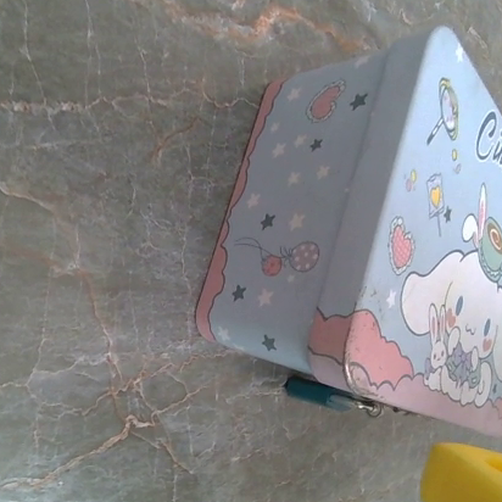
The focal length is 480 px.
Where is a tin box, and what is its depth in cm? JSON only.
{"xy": [416, 227], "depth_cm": 16.3}
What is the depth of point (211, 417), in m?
0.215
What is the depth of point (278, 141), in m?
0.197
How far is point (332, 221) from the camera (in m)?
0.163
